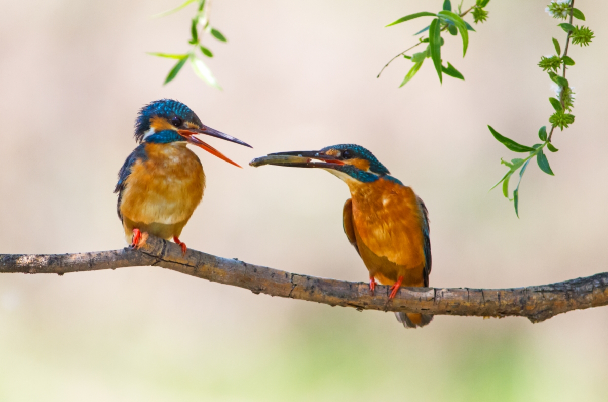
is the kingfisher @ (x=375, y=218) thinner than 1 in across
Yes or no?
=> No
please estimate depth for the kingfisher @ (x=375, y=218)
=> 0.519 m
